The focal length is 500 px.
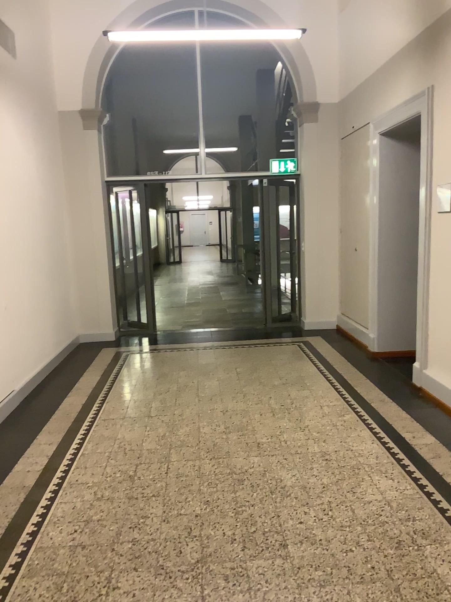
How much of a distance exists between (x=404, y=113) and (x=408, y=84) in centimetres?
23

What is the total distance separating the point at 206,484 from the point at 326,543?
814 millimetres

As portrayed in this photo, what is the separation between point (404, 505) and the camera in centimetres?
262

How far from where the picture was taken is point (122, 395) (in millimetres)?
4441

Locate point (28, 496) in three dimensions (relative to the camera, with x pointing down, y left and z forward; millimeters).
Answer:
(1134, 1104, 2812)

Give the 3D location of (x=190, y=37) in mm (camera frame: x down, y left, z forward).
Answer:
(-1952, 261, 3805)

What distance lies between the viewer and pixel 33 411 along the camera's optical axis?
13.6 feet

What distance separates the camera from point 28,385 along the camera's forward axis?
181 inches

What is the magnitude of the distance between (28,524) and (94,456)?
75cm

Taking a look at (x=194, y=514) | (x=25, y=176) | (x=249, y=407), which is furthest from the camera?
(x=25, y=176)

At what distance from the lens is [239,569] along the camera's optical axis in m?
2.19

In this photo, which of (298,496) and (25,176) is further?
(25,176)

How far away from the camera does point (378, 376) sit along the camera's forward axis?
468cm

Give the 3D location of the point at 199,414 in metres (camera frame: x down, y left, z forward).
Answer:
(0.95, 0.20, 3.99)

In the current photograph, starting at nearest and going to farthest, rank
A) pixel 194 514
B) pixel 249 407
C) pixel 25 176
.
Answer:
pixel 194 514
pixel 249 407
pixel 25 176

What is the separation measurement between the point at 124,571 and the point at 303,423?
1869 mm

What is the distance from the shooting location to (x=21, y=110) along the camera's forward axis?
4.72 meters

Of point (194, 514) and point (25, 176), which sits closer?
point (194, 514)

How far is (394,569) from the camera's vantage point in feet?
7.11

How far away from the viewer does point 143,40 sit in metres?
3.83

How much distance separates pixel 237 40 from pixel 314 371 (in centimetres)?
304

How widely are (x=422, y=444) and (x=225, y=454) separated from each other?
130cm
